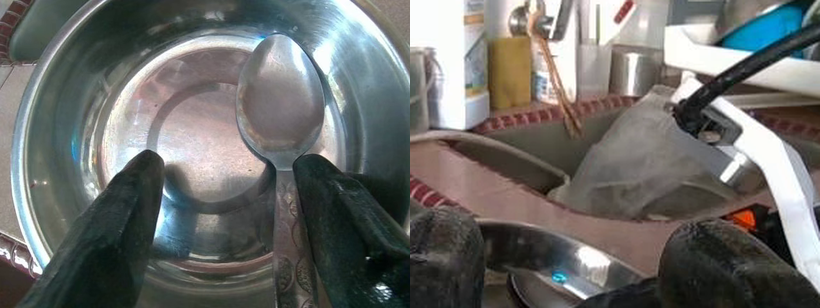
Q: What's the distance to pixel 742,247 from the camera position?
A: 9 cm
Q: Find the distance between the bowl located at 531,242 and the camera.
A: 32 cm
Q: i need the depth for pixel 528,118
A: 74 cm
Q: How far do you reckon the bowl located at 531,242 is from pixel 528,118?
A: 43 cm
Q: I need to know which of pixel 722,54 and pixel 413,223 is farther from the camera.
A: pixel 722,54
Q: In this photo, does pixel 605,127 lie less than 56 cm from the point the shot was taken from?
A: no
